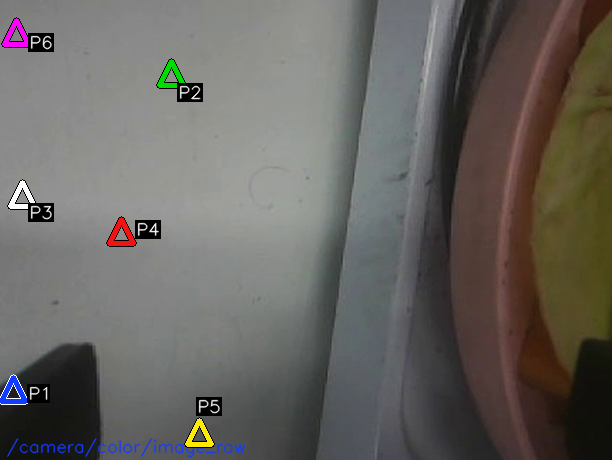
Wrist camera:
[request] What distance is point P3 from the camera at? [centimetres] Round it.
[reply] roughly 19 cm
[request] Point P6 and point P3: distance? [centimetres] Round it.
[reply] roughly 4 cm
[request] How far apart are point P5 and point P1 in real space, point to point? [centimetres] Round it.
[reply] roughly 14 cm
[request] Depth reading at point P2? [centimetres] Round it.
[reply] roughly 21 cm
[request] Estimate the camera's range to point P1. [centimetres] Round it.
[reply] roughly 10 cm
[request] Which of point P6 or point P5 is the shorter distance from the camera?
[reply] point P6
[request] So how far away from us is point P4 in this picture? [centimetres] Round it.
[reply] roughly 21 cm
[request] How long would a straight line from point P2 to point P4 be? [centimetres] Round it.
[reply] roughly 5 cm
